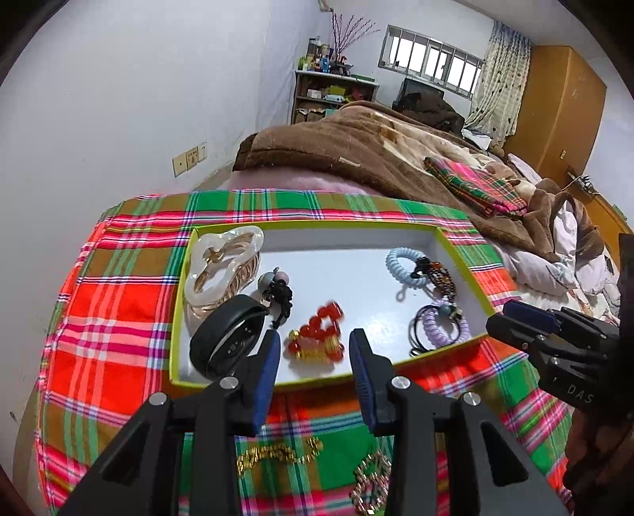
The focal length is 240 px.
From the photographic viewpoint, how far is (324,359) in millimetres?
175

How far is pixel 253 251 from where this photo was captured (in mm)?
193

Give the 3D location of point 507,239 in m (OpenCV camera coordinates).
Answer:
(0.453, -0.079, 0.430)

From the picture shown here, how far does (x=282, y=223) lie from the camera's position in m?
0.234

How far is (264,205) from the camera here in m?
0.306

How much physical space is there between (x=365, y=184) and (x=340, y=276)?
0.249 meters

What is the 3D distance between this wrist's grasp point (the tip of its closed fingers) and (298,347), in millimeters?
46

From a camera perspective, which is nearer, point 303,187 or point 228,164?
point 303,187

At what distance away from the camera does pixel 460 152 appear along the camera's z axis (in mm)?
1082

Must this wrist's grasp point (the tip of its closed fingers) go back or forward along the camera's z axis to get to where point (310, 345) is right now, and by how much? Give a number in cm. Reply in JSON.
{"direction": "forward", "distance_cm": 3.8}

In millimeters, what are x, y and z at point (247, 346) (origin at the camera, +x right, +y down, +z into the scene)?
(-47, 53, 168)

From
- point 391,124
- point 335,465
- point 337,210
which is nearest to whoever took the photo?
point 335,465

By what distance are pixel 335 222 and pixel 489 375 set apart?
0.225 metres

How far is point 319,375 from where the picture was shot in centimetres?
16.8

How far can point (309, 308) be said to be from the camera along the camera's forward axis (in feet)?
0.682

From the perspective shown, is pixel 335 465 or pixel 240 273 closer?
pixel 335 465

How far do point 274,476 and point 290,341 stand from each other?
103 millimetres

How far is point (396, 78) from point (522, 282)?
2.355m

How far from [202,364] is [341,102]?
7.521ft

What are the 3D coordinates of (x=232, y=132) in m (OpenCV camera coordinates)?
(-0.473, -0.824, 1.205)

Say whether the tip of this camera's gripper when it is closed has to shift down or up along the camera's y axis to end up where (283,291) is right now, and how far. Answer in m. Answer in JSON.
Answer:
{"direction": "up", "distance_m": 0.020}

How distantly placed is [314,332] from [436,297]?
14.7 centimetres

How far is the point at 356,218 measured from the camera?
0.315m

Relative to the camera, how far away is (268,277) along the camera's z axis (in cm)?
19.6

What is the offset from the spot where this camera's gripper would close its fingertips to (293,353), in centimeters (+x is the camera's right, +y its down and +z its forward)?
(-1.5, 2.6, 4.5)

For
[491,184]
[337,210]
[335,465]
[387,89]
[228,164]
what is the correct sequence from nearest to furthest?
[335,465] < [337,210] < [491,184] < [228,164] < [387,89]
